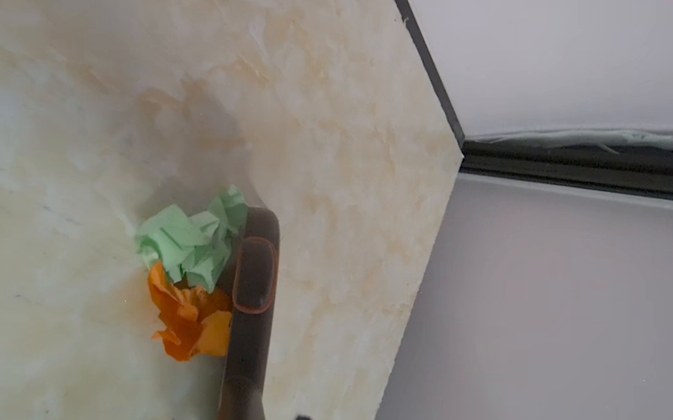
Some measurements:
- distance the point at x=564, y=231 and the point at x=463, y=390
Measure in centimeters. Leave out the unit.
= 19.8
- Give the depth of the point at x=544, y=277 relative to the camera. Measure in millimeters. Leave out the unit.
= 541
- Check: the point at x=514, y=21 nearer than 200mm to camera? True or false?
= false
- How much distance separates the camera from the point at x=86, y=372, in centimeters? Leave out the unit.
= 19.1
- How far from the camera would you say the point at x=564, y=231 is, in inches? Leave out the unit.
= 21.7
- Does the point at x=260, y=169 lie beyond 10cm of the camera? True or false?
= true
